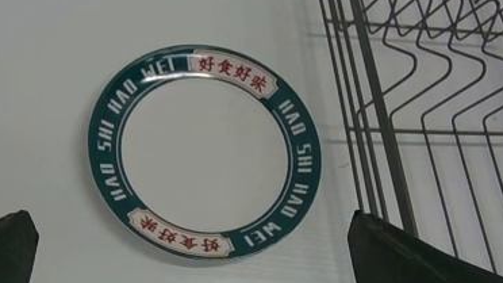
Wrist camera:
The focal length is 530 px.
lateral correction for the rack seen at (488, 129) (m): right by 0.263
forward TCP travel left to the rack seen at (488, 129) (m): 0.249
